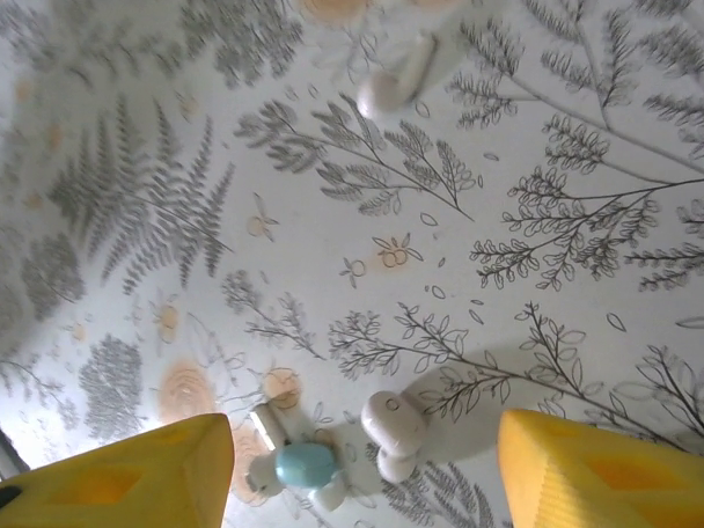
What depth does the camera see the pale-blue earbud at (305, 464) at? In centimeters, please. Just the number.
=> 15.5
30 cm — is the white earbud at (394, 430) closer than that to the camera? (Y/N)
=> Y
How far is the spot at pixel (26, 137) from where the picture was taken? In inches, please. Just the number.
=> 11.7
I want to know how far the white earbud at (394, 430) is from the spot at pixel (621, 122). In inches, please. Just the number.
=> 4.3
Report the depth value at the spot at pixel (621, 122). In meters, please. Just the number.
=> 0.118
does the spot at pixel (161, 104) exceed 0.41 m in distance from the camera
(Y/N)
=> N
